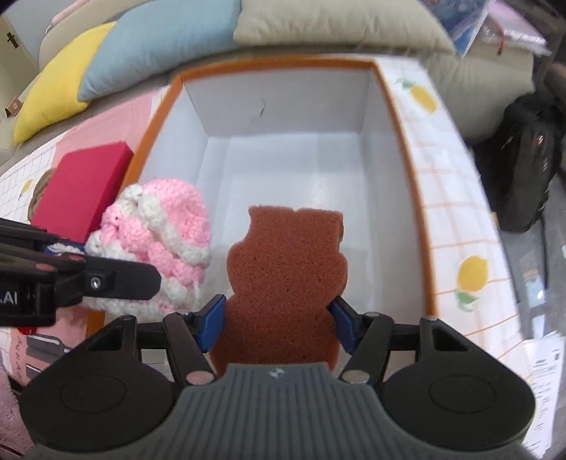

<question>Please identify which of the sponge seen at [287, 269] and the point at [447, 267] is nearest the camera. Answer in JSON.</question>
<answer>{"value": "sponge seen at [287, 269]"}</answer>
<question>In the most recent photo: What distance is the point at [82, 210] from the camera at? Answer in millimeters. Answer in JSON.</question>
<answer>{"value_mm": 176}</answer>
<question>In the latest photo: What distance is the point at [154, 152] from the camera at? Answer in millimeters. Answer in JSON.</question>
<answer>{"value_mm": 215}</answer>
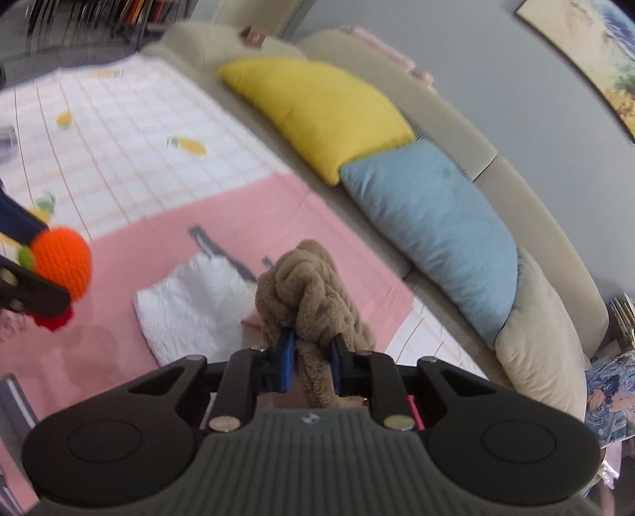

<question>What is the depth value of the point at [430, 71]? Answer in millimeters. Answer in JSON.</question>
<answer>{"value_mm": 1040}</answer>
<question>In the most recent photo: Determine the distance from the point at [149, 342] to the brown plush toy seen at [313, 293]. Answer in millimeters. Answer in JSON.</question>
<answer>{"value_mm": 151}</answer>
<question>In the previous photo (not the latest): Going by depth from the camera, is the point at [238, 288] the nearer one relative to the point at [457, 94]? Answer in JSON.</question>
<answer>{"value": true}</answer>
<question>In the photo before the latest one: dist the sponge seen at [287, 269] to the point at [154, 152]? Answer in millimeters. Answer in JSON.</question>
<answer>{"value_mm": 169}</answer>
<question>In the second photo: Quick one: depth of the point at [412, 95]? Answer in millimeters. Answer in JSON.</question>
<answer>{"value_mm": 991}</answer>
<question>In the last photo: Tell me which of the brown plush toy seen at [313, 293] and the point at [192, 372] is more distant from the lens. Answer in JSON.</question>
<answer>{"value": "brown plush toy seen at [313, 293]"}</answer>
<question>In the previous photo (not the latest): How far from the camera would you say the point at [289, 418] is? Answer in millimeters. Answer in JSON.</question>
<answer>{"value_mm": 42}</answer>
